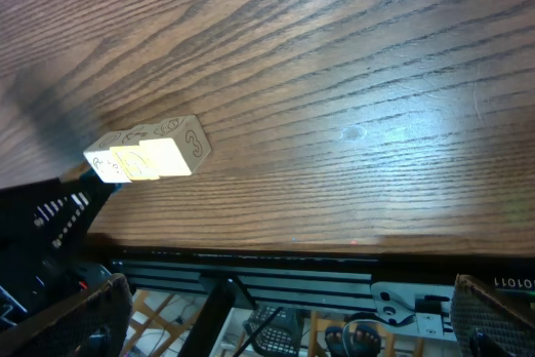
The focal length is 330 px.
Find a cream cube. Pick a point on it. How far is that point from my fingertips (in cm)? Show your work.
Where the fingertips would meet: at (288, 293), depth ~ 9.5 cm
Cream cube: at (176, 146), depth ~ 21.1 cm
Forward = object depth - fingertip depth = 21.1 - 9.5 = 11.6 cm
Right of the fingertips ~ -7.1 cm
Down from the fingertips ~ -5.1 cm
Distance = sqrt(forward**2 + right**2 + down**2) = sqrt(11.6**2 + (-7.1)**2 + (-5.1)**2) = 14.5 cm
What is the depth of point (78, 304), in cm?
7.3
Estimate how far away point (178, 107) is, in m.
0.23
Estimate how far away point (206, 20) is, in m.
0.18
